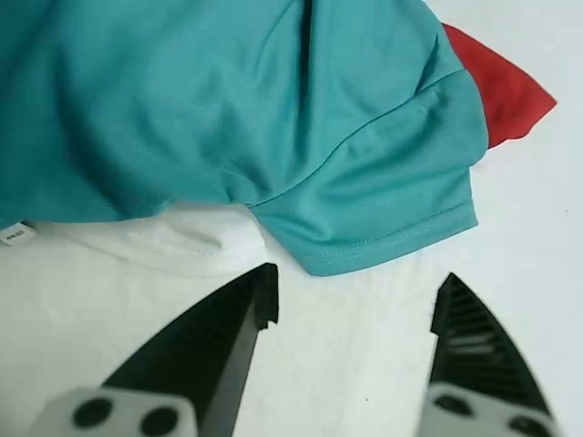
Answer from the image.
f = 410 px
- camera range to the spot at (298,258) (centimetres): 22.0
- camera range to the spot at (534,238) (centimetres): 25.3
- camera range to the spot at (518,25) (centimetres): 25.7
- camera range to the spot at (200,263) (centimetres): 21.2
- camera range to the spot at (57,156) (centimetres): 19.0
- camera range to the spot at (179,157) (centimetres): 18.9
